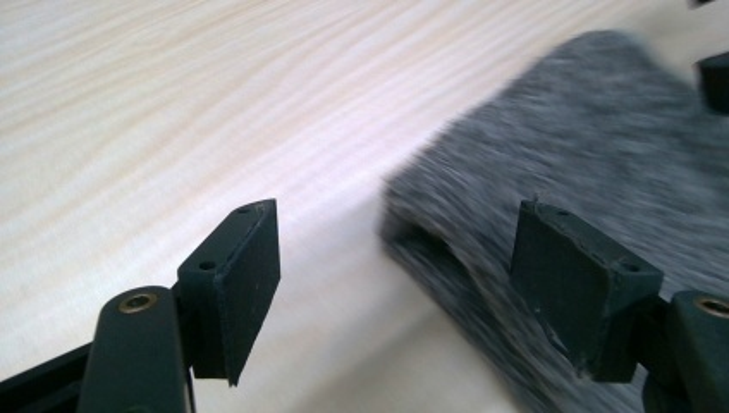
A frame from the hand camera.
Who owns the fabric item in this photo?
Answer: The photo can't show who owns it.
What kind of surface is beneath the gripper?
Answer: It is a pale surface with a wood-grain pattern.
Is the spot at pixel column 614, row 303 in front of the grey cloth near column 594, row 162, as seen from the camera?
Answer: yep
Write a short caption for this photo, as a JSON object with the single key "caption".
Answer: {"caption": "A black robot gripper reaches toward a folded grey cloth on a light wood-grain table."}
